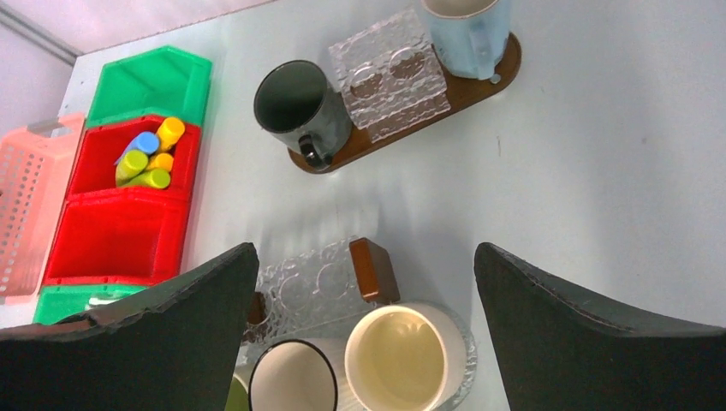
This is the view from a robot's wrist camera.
whats the distance to the dark mug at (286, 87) from the gripper fingers
Measure in cm. Round it. Answer in JSON.

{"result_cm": 34}

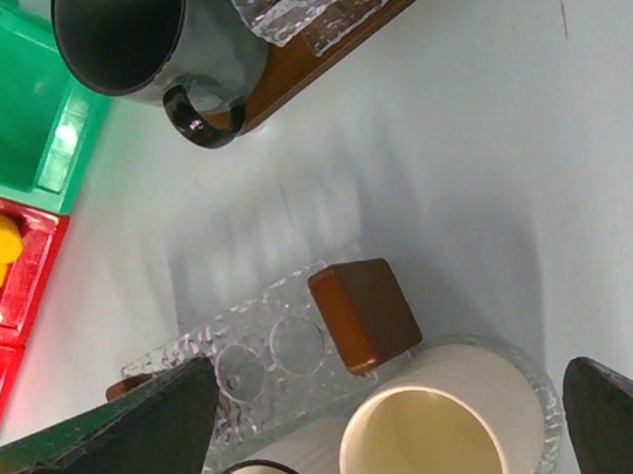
whats the distance to the cream mug at (443, 439) from the gripper fingers
Measure in cm. Round it. Answer in JSON.

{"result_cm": 24}

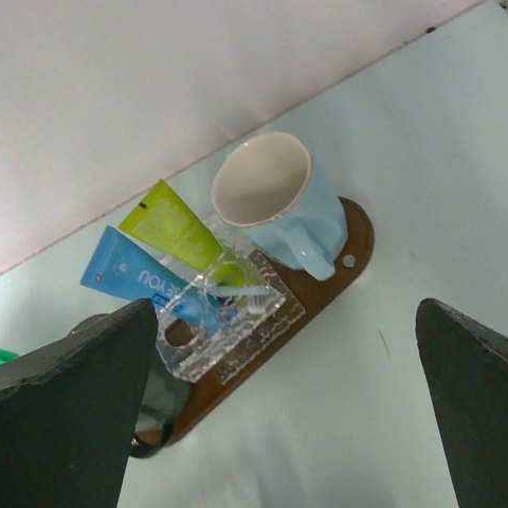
whats the distance to the green tube at (162, 222) from the gripper fingers
Measure in cm. Round it. Answer in JSON.

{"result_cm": 21}

